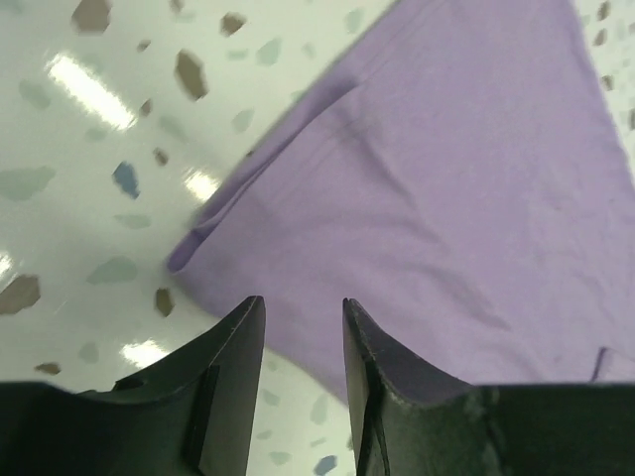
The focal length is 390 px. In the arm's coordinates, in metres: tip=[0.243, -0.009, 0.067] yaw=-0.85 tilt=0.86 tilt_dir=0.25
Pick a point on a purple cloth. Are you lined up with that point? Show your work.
Purple cloth: pixel (444, 185)
Where the gripper would land if it went straight down: (251, 278)
Error right in the image: about 0.135 m
Error up in the image: about 0.051 m
Image right, in the arm's axes = (cos(yaw), sin(yaw)) = (cos(-0.85), sin(-0.85)) = (0.660, -0.751)
Image up, in the arm's axes = (-sin(yaw), cos(yaw)) = (0.751, 0.660)
Move = error right * image right + error up * image up = 0.135 * (0.660, -0.751) + 0.051 * (0.751, 0.660) = (0.127, -0.068) m
Goal = tip + move = (0.243, -0.009) + (0.127, -0.068) = (0.370, -0.077) m
Distance to move = sqrt(0.127^2 + (-0.068)^2) = 0.144 m
Lined up (within 0.02 m)? 0.144 >= 0.02, so no
